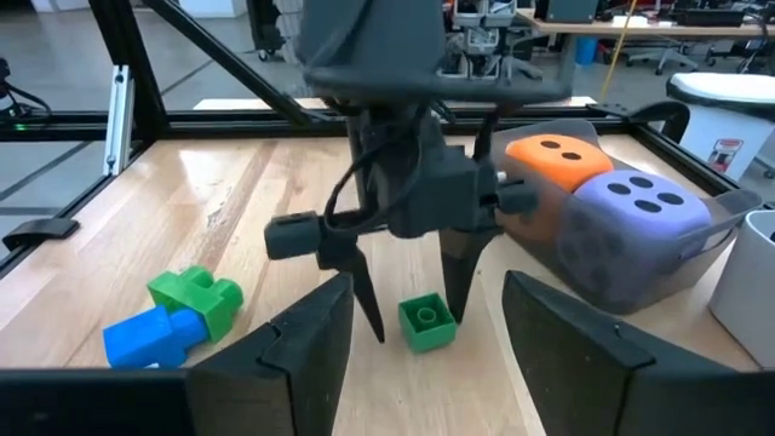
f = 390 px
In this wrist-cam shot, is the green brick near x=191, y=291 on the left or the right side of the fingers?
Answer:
left
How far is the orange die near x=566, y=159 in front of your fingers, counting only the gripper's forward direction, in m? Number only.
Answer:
0.243
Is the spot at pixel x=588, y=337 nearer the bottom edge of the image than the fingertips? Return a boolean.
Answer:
True
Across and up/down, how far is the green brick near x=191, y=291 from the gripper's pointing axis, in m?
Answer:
left by 0.154, down by 0.091
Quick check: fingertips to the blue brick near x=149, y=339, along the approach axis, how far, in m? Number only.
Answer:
0.108
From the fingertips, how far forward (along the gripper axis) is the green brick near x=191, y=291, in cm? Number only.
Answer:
15.0
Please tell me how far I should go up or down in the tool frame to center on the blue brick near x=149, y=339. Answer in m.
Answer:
down by 0.102
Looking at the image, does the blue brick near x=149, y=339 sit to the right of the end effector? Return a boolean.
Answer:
False
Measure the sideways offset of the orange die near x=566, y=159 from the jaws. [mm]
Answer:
right by 144
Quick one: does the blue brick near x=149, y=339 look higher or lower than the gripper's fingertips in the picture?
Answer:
Lower
